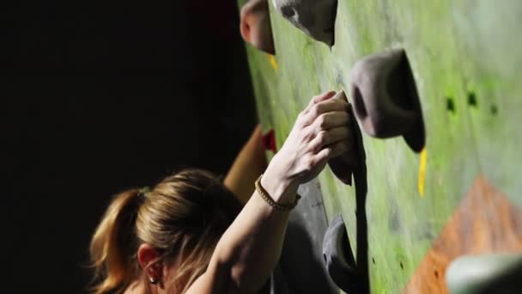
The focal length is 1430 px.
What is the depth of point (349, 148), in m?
1.935
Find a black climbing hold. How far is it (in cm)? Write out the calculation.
Pixel: (388, 98)
Edges: (370, 55), (415, 151)
Span in pixels = sqrt((415 - 370)^2 + (151 - 55)^2) = 106 px
Physical span ≈ 12.6 cm
Distance from the camera = focal length * physical span / span in pixels = 1430 * 12.6 / 106 = 170.0 cm
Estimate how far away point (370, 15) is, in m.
1.765
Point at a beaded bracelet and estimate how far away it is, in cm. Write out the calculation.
Pixel: (271, 200)
Edges: (256, 186), (292, 209)
Span in pixels = sqrt((292 - 256)^2 + (209 - 186)^2) = 43 px
Physical span ≈ 6.0 cm
Distance from the camera = focal length * physical span / span in pixels = 1430 * 6.0 / 43 = 199.5 cm
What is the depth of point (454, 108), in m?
1.564
